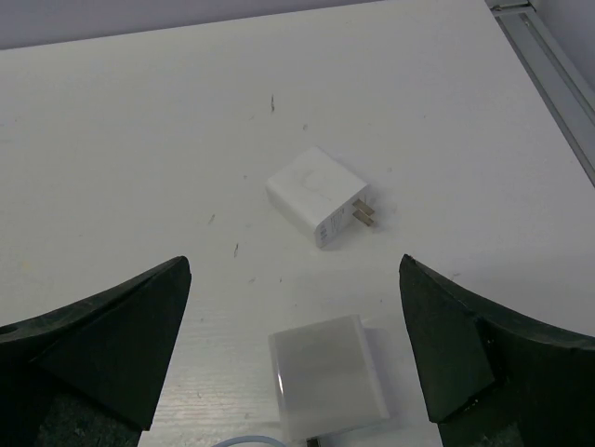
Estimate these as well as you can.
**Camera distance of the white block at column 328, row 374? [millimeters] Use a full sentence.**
The depth of the white block at column 328, row 374 is 192 mm.

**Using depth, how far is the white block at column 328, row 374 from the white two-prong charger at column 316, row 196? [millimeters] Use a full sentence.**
The straight-line distance between the white block at column 328, row 374 and the white two-prong charger at column 316, row 196 is 115 mm.

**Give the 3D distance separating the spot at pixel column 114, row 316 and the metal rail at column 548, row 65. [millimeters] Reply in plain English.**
Straight-line distance, the spot at pixel column 114, row 316 to the metal rail at column 548, row 65: 441 mm.

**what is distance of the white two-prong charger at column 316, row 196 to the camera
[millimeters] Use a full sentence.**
Judging by eye, the white two-prong charger at column 316, row 196 is 252 mm from the camera.

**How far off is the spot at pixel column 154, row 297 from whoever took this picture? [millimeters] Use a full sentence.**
The depth of the spot at pixel column 154, row 297 is 118 mm.

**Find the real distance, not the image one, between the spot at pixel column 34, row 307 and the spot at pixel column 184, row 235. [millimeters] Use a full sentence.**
The Euclidean distance from the spot at pixel column 34, row 307 to the spot at pixel column 184, row 235 measures 117 mm.

